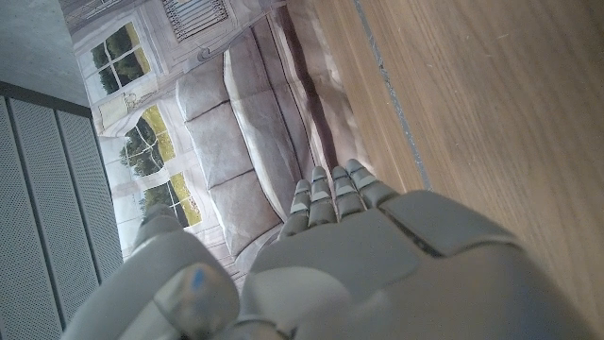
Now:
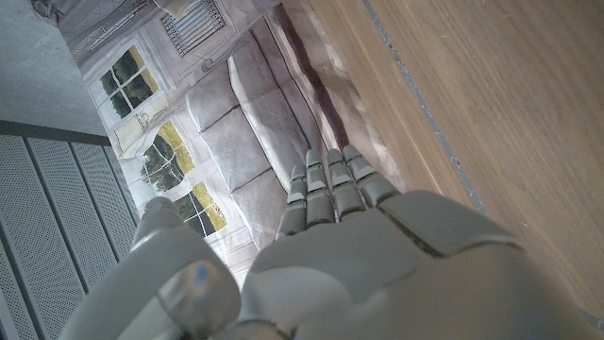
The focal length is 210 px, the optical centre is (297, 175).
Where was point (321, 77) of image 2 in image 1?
[316, 87]
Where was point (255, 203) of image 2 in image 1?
[232, 203]
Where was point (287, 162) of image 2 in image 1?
[270, 166]
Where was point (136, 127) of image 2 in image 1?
[121, 105]
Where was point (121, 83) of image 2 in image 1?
[112, 58]
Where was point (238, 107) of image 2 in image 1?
[227, 102]
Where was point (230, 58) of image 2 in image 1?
[227, 51]
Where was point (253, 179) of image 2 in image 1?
[233, 178]
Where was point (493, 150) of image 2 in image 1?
[466, 190]
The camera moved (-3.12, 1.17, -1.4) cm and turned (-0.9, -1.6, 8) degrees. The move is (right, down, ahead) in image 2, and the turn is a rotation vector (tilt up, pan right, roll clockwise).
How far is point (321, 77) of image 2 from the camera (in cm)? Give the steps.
In image 1: (316, 87)
Lens distortion: small, but non-square pixels can throw off triangulation
Depth ≈ 60.0 cm
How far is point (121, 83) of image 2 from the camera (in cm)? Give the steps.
In image 1: (112, 58)
Lens distortion: small, but non-square pixels can throw off triangulation
Depth ≈ 73.8 cm
